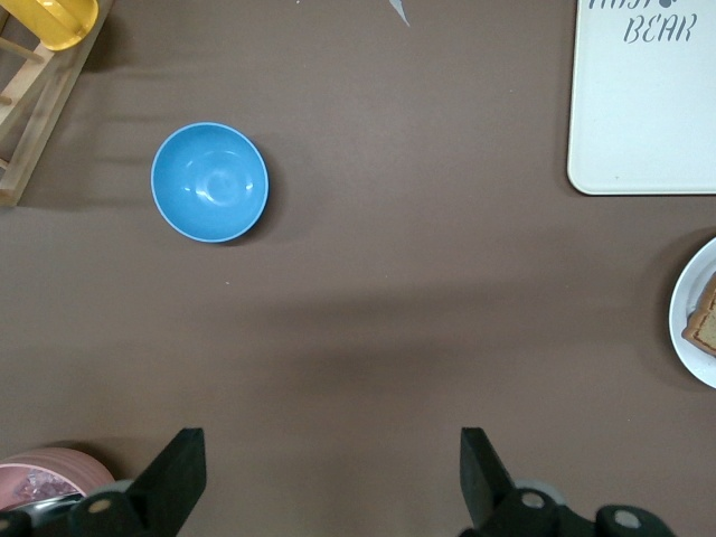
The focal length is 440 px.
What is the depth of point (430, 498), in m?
0.596
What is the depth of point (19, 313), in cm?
56.3
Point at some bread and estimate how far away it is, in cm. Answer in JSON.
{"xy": [699, 330], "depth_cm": 52.3}
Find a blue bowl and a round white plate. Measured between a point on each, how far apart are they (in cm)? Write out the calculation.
Blue bowl: pixel (209, 178), depth ≈ 52.5 cm
Round white plate: pixel (699, 269), depth ≈ 53.1 cm
Offset in the image plane ≈ 61.2 cm
Depth offset = 53.1 - 52.5 = 0.6 cm
Straight-line distance = √(offset in the image plane² + depth offset²) = √(61.2² + 0.6²) = 61.2 cm
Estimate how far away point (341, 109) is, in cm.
52.3
